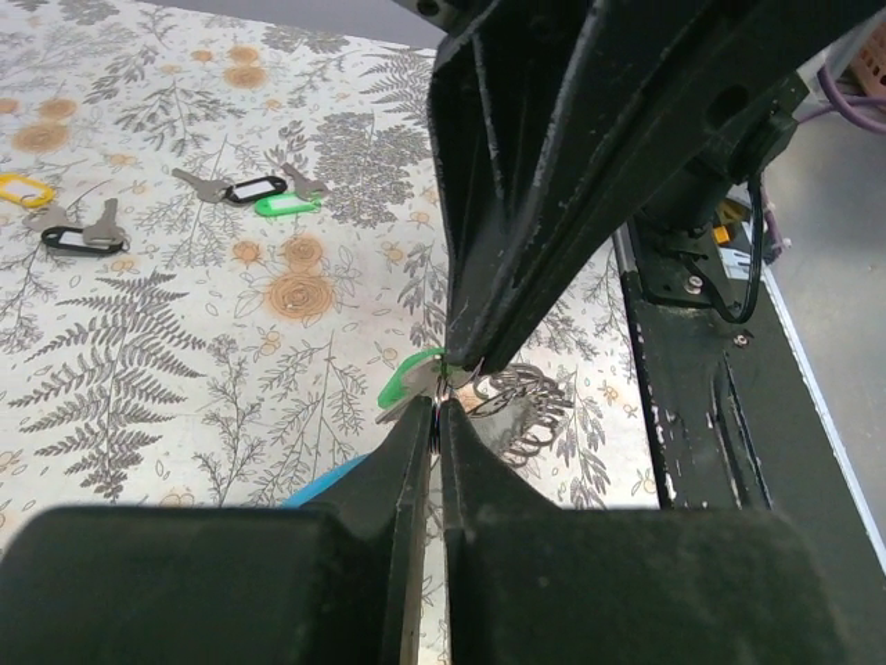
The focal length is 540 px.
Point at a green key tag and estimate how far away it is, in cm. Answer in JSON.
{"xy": [284, 204], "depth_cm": 41.1}
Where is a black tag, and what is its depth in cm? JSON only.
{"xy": [244, 193], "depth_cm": 40.9}
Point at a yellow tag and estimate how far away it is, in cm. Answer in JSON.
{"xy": [25, 187], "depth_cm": 38.4}
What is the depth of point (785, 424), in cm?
35.0
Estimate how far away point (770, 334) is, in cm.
39.4
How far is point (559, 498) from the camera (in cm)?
30.5
